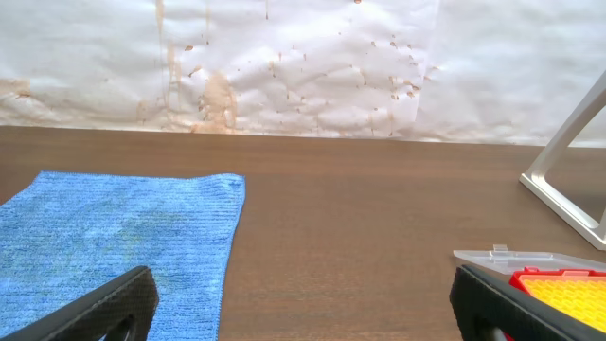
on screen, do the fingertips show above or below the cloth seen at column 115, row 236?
Below.
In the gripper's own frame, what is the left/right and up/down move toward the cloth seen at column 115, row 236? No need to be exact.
22 cm to the left and 14 cm down.
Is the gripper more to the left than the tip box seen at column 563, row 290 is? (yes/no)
Yes.
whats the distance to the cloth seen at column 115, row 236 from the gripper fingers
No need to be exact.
Around 32 cm.
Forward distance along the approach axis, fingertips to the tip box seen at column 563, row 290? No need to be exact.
Around 12 cm.
